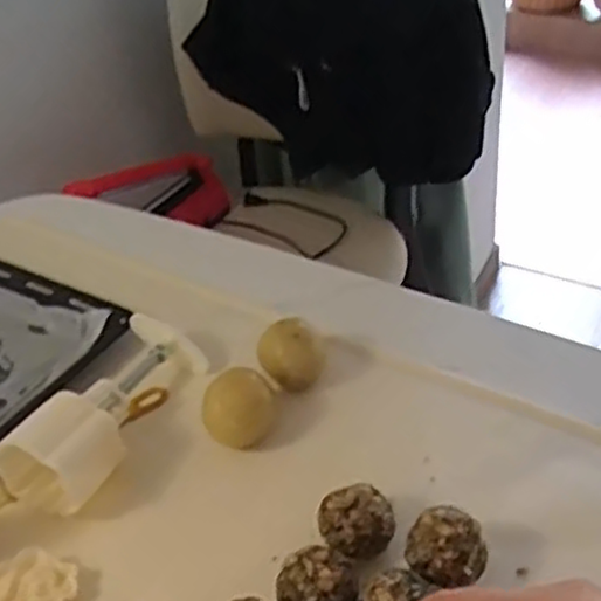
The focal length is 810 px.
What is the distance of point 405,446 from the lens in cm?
51.3

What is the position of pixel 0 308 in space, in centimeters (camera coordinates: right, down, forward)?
(-24.4, 0.6, 66.5)

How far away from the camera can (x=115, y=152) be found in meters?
1.437

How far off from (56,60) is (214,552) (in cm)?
115.3

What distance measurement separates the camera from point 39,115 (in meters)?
1.419

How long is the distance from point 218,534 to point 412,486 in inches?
4.67

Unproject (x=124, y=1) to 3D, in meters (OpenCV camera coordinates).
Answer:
(-0.304, -0.516, 1.387)

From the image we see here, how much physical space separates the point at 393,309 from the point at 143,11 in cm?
99.7

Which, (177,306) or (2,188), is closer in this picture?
(177,306)

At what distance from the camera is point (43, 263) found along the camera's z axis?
737 millimetres

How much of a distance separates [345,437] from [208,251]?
0.249 meters

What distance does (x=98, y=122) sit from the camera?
1432 mm

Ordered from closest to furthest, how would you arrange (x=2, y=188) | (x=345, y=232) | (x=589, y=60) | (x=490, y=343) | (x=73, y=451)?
(x=73, y=451)
(x=490, y=343)
(x=345, y=232)
(x=2, y=188)
(x=589, y=60)

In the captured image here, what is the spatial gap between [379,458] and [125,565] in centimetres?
16.2

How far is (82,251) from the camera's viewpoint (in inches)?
29.02

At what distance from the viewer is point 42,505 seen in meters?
0.502

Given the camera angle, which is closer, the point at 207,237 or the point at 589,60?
the point at 207,237

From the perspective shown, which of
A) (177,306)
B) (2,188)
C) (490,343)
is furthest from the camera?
(2,188)

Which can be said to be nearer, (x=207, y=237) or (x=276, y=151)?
(x=207, y=237)

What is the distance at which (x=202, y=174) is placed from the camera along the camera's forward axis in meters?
1.264

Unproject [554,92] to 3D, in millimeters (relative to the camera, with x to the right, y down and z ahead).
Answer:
(696, -568, 2168)

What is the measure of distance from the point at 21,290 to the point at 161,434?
0.680 feet

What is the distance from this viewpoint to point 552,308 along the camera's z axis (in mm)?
1687
